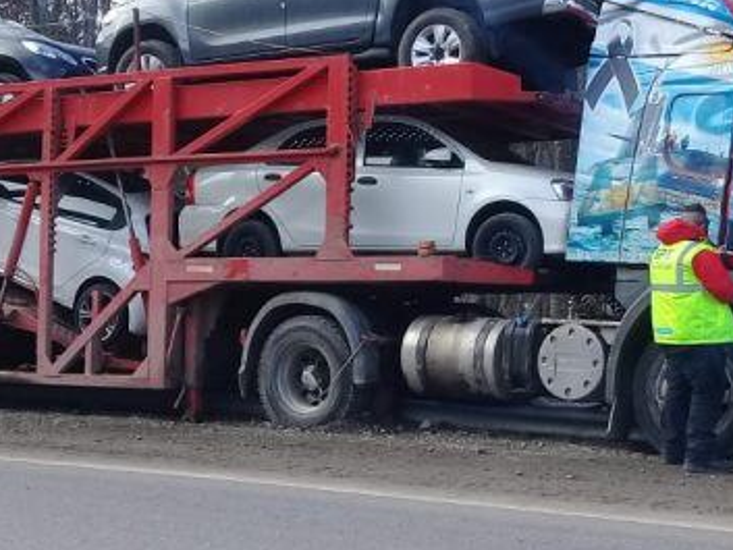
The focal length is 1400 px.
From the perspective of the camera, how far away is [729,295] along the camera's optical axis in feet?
29.5

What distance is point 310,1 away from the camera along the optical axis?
12.1 meters

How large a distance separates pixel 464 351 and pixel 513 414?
2.30ft

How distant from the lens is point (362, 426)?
1191 cm

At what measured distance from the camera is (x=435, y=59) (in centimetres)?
1127

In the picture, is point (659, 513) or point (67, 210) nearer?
point (659, 513)

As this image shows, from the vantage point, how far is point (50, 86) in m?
12.9

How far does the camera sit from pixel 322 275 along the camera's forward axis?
11.4m

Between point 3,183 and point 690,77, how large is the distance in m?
7.48

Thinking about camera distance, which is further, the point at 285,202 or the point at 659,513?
the point at 285,202

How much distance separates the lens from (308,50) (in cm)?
1220

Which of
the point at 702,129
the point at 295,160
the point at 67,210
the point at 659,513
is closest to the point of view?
the point at 659,513

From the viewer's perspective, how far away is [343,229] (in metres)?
11.4

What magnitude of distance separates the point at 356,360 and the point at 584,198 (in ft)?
7.67

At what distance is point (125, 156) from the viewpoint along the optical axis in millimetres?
13054

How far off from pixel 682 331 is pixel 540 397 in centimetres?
215

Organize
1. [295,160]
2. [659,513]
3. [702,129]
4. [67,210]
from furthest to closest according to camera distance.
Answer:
1. [67,210]
2. [295,160]
3. [702,129]
4. [659,513]

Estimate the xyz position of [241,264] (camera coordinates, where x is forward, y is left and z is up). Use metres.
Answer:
(11.76, 1.03, 0.09)

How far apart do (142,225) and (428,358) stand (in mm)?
3176

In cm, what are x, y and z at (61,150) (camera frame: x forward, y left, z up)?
(1295, 276, 113)

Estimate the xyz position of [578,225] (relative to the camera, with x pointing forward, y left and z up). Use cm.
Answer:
(1049, -160, 38)

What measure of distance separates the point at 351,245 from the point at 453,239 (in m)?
0.91

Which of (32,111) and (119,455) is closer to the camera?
(119,455)
